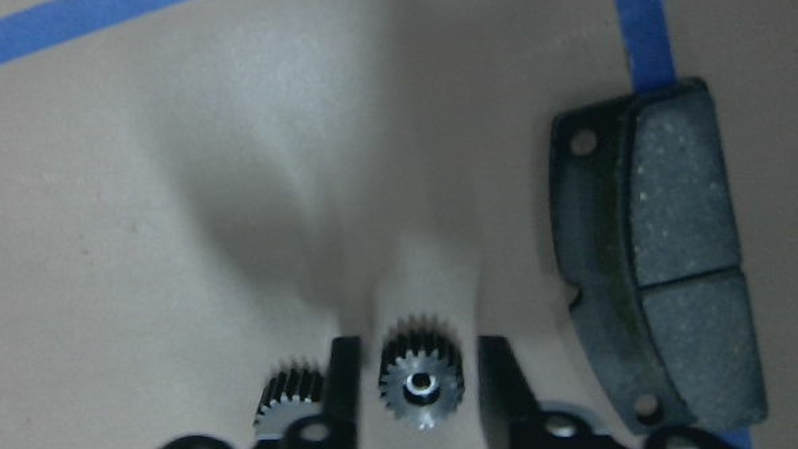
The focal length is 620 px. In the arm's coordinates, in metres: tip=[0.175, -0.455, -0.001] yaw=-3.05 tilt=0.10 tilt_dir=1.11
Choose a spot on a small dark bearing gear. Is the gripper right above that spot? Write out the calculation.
Small dark bearing gear: pixel (422, 378)
Going straight down, the gripper lands at: (418, 374)
Offset right in the image ≈ 0.001 m
Offset up in the image ≈ 0.001 m
Image right, in the arm's axes = (cos(yaw), sin(yaw)) = (cos(-3.05), sin(-3.05)) = (-0.996, -0.091)
Image up, in the arm's axes = (-sin(yaw), cos(yaw)) = (0.091, -0.996)
Move = offset right * image right + offset up * image up = 0.001 * (-0.996, -0.091) + 0.001 * (0.091, -0.996) = (-0.001, -0.001) m
New position = tip + move = (0.175, -0.455) + (-0.001, -0.001) = (0.174, -0.456) m
Length of the move = sqrt((-0.001)^2 + (-0.001)^2) = 0.001 m
Lined up (within 0.02 m)? 0.001 < 0.02, so yes
